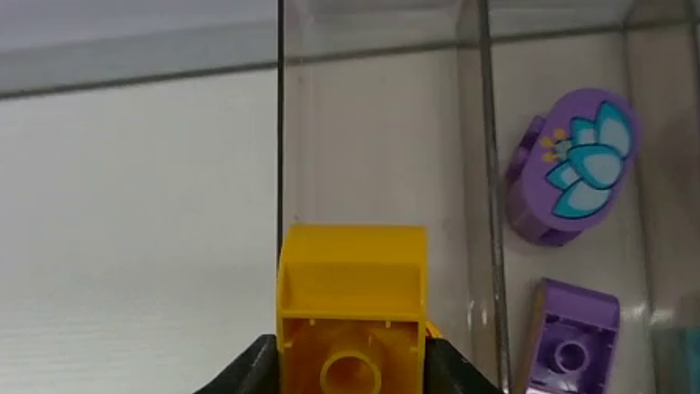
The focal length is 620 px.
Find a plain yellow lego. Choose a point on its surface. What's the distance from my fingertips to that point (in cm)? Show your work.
Where the fingertips would meet: pixel (350, 349), depth ~ 14.9 cm
Plain yellow lego: pixel (350, 289), depth ~ 13.1 cm
Ahead = object depth - fingertip depth = 13.1 - 14.9 = -1.8 cm
Right of the fingertips ~ 0.0 cm
Down from the fingertips ~ -1.5 cm
Straight-line distance = sqrt(ahead**2 + right**2 + down**2) = sqrt((-1.8)**2 + 0.0**2 + (-1.5)**2) = 2.3 cm
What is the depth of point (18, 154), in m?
0.295
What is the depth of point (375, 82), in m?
0.294
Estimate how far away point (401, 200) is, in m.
0.285
